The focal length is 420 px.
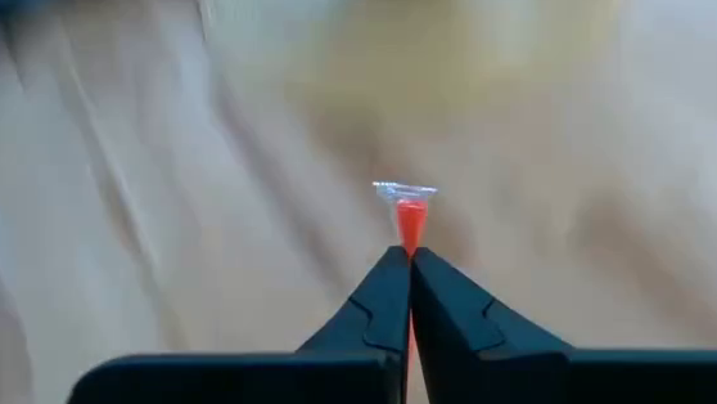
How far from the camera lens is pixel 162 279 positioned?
0.902 feet

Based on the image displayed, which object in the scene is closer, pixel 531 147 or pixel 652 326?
pixel 652 326

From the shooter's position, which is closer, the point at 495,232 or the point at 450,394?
the point at 450,394

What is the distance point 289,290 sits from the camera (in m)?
0.25

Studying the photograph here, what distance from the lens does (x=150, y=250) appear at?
285 mm

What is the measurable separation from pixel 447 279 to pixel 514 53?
24.8 cm

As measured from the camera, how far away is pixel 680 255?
0.22 metres

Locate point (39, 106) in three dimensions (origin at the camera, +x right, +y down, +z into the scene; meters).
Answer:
(-0.273, -0.082, 0.363)

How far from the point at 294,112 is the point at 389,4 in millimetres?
115

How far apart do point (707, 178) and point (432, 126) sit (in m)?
0.16

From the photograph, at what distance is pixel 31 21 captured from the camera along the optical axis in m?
0.41

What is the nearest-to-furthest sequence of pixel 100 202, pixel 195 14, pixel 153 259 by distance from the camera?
pixel 153 259, pixel 100 202, pixel 195 14

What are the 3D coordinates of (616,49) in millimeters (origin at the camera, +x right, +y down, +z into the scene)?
(172, -102, 269)

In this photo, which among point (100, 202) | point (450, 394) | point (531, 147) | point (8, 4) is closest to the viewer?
point (450, 394)

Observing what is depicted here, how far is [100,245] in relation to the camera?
0.30 m

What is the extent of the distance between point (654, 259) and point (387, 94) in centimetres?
18.9

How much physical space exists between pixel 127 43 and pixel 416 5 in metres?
0.25

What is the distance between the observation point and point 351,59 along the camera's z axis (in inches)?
12.15

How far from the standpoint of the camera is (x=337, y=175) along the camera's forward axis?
27.7 centimetres

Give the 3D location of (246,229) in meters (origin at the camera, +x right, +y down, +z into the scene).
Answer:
(-0.073, 0.018, 0.276)

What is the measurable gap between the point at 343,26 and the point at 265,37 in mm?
65

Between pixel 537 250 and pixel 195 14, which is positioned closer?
pixel 537 250

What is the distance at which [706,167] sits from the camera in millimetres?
229
